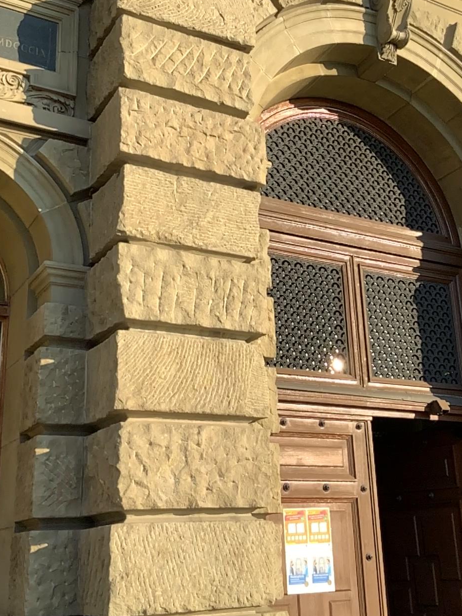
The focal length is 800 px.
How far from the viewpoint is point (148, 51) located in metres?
4.94

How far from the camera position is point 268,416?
4611 mm

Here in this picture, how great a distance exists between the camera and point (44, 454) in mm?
4523

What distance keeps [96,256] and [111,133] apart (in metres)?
0.76

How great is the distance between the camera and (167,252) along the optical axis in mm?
4641

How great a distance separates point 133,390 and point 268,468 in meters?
0.89

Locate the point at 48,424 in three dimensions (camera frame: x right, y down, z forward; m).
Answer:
(-1.05, 0.67, 4.62)

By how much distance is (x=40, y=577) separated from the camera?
4.30 meters

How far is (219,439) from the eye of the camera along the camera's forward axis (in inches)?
176

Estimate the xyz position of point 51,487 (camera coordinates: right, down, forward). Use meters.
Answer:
(-0.98, 0.99, 4.43)

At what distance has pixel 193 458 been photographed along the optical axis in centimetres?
437

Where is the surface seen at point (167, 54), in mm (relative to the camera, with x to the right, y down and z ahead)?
(-399, -1590, 4985)

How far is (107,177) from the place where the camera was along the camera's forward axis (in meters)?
4.78

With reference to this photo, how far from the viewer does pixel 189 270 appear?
15.4ft

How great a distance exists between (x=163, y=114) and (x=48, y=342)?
5.11 feet
